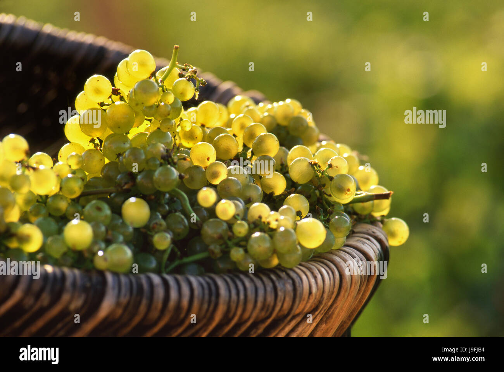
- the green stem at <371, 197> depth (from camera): 14.9 inches
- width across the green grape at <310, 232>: 0.5 inches
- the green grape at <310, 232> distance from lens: 13.0 inches
